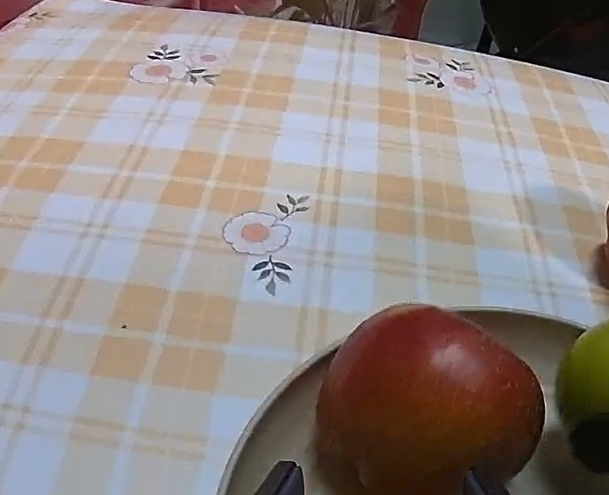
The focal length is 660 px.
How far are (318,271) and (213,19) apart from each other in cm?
30.1

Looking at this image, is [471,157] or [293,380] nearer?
[293,380]

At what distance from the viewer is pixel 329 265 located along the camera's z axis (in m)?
0.293

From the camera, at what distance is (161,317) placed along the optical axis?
26.1 cm

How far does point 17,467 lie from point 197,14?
40.7cm

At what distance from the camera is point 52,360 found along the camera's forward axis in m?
0.239

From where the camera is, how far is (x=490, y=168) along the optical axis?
14.53 inches

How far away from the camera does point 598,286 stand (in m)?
0.299

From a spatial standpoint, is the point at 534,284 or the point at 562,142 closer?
the point at 534,284

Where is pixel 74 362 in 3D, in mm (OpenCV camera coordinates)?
(-89, 42, 239)

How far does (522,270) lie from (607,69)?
1.230 m

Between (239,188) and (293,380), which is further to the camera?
(239,188)

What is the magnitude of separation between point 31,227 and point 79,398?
0.105 metres

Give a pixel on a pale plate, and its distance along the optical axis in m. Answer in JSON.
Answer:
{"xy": [272, 432], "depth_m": 0.197}

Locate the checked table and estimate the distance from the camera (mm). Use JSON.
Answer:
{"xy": [132, 219], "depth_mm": 305}

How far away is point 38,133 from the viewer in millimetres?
356

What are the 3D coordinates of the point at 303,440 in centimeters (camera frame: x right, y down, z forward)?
(-0.1, 6.1, 20.2)

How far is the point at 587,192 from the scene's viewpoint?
0.363 metres

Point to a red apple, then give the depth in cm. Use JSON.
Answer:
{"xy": [430, 405], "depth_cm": 16.9}

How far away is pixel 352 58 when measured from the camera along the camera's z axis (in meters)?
0.464
